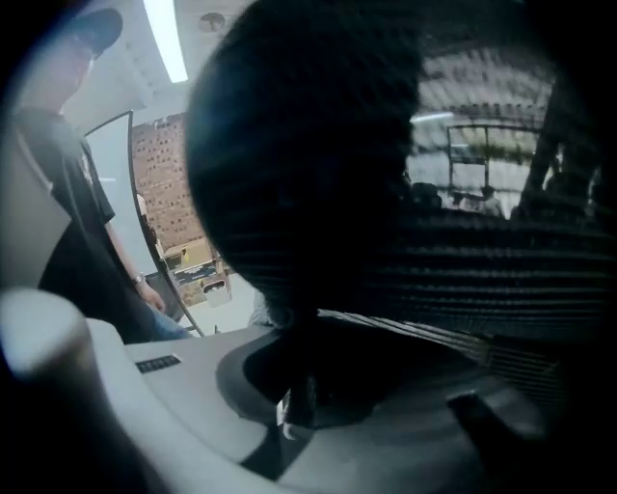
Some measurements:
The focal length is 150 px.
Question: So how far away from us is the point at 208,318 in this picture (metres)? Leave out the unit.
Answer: 1.27

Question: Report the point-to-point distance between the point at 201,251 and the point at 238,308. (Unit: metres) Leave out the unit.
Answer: 0.77

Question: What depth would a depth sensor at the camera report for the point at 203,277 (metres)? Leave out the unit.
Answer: 1.45

